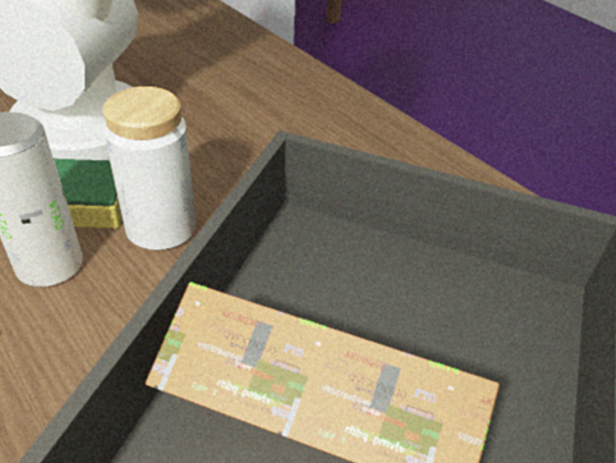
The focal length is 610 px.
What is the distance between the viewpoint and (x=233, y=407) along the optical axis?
1.120 ft

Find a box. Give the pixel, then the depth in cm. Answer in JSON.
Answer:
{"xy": [329, 390], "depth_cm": 33.9}

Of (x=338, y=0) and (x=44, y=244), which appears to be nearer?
(x=44, y=244)

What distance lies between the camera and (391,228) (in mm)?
554

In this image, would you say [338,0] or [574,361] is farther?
[338,0]

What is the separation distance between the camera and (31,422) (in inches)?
15.88

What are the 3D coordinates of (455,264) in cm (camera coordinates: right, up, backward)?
(13.0, -2.9, -53.1)

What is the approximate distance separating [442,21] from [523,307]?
2494 millimetres

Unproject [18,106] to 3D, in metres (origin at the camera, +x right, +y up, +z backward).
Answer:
(-0.294, 0.126, -0.626)

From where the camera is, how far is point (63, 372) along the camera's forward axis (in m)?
0.43

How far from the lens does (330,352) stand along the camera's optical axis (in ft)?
1.14

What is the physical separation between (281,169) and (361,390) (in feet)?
0.86

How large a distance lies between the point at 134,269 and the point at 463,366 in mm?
279

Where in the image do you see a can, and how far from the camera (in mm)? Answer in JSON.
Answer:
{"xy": [24, 196], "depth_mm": 430}

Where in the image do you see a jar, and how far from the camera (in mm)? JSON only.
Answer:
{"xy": [151, 166], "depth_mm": 467}

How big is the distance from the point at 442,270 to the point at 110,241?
0.29 meters

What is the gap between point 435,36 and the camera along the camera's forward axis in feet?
8.59

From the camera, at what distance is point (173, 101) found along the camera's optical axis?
47.0 cm

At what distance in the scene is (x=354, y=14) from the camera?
9.002 feet
